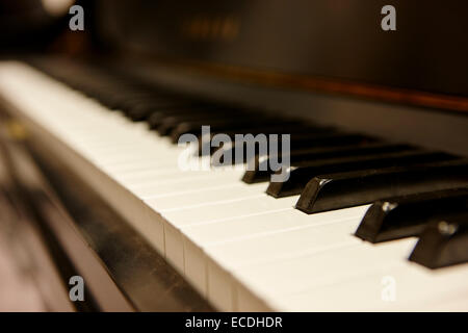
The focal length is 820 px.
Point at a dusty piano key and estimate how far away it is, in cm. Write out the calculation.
Location: (347, 164)
Edge pixels: (270, 183), (453, 156)
Apparent span = √((453 - 270)² + (183 - 156)²) = 185 px
Physical span ≈ 7.5 cm
Depth = focal length × physical span / apparent span = 820 × 7.5 / 185 = 33.2 cm
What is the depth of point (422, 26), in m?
0.360
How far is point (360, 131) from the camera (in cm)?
39.9
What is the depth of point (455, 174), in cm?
32.5
